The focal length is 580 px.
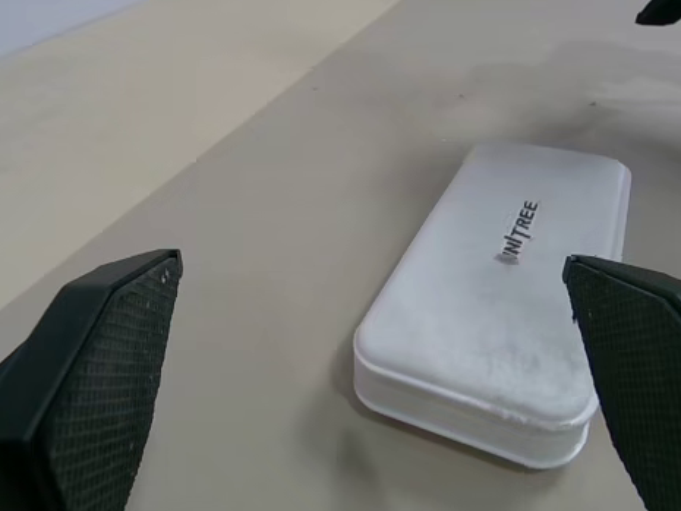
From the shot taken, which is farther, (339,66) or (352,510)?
(339,66)

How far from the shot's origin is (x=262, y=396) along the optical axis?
206 mm

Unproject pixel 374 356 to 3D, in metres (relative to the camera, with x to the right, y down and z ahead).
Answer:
(0.011, 0.033, 0.188)

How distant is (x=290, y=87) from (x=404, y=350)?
13.86 inches

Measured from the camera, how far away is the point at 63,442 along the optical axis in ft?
0.20

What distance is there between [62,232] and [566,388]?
0.898ft

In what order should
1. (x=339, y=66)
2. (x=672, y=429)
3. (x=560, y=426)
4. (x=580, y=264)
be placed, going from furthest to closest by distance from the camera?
(x=339, y=66)
(x=560, y=426)
(x=580, y=264)
(x=672, y=429)

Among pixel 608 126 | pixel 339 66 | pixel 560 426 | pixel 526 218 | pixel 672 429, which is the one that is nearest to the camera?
pixel 672 429

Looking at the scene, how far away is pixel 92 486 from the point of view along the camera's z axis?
67mm

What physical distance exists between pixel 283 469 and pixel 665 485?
12.7 centimetres

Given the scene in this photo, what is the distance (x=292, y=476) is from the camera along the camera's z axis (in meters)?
0.18

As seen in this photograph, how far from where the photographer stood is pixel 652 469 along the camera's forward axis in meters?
0.08

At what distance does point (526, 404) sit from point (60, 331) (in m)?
0.14

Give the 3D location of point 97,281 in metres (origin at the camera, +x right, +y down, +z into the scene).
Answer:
(-0.033, 0.004, 0.077)

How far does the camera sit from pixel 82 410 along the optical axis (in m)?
0.07

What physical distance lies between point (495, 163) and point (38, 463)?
0.861 feet

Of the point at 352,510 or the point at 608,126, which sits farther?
the point at 608,126

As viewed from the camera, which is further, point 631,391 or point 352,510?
point 352,510

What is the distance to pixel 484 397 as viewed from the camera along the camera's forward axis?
0.17 metres

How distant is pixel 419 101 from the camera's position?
43.7 cm

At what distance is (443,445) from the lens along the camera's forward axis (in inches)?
7.35

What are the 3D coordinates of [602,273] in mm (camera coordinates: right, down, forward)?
(42, 3, 92)

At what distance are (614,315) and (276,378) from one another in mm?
146
